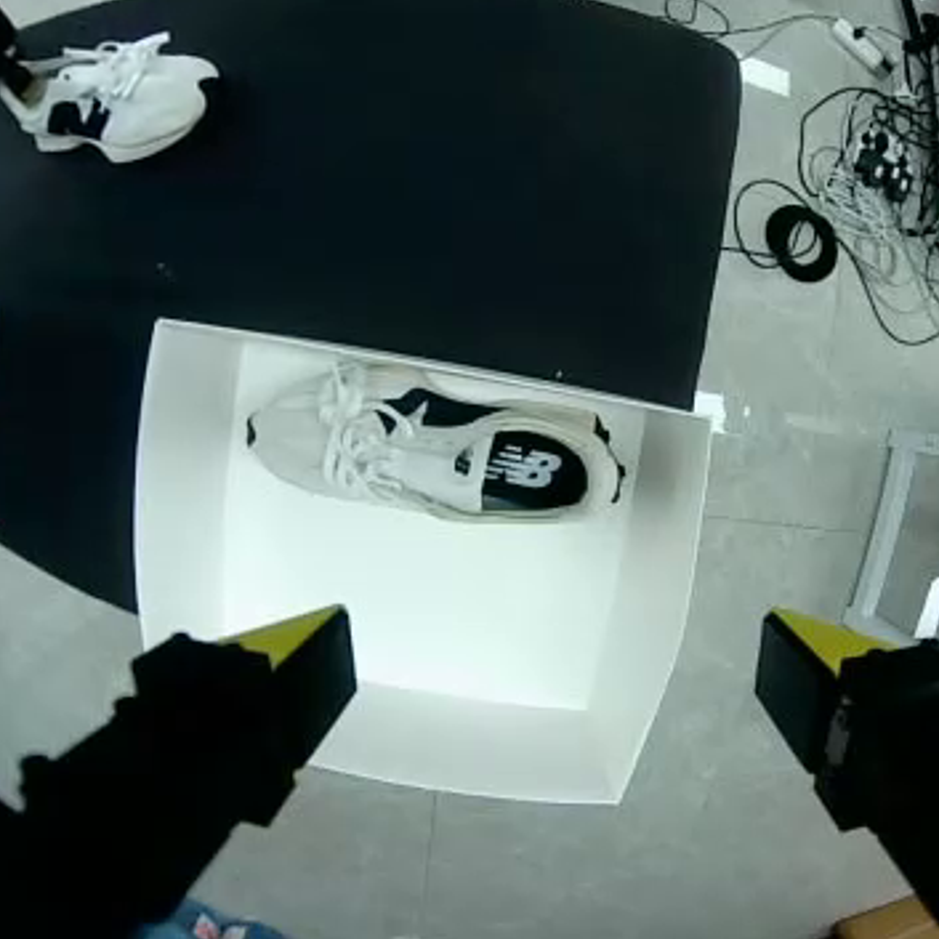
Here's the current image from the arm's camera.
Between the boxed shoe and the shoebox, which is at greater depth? The shoebox
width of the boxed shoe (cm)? 8.2 cm
